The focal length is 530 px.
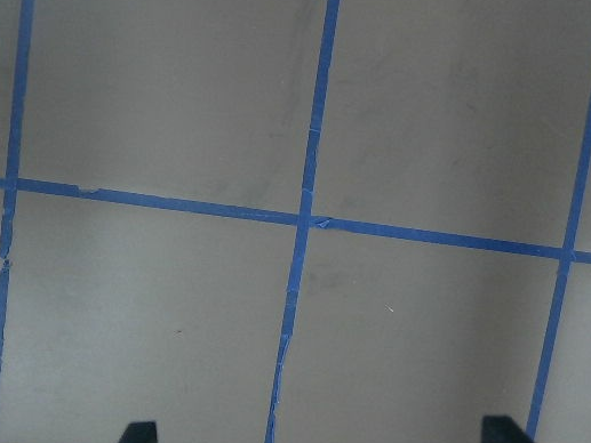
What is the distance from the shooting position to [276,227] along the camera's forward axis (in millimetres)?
450

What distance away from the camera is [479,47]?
0.456 metres

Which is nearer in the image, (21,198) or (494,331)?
(21,198)

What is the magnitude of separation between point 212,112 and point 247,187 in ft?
0.224

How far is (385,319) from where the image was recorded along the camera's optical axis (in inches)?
18.27

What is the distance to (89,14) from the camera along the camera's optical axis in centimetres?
42.5

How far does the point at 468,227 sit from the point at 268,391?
22.5 centimetres

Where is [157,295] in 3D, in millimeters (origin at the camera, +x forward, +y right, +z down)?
(444, -117, 62)

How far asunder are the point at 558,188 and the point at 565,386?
0.179 meters

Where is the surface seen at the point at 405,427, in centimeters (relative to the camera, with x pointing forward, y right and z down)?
(47.2, 9.8, 18.5)

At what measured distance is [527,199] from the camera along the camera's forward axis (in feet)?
1.537

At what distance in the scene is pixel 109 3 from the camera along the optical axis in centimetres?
42.6

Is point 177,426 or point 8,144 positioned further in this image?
point 177,426

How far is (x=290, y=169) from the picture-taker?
1.469ft

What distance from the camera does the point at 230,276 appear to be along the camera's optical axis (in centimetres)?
44.9

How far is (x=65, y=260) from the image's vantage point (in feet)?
1.425

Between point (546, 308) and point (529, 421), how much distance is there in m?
0.105

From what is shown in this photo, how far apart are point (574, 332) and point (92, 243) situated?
0.429m

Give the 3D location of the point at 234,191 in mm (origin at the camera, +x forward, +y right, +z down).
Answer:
(444, -51, -25)

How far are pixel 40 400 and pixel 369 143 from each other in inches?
13.98
